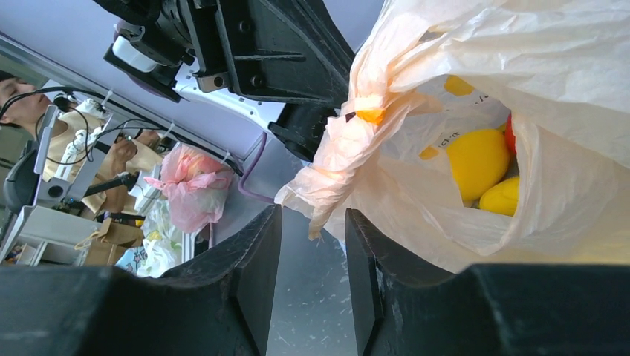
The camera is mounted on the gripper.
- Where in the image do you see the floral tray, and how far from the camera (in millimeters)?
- This photo doesn't show any floral tray.
- Camera distance of the twisted bag handle?
- 136 millimeters
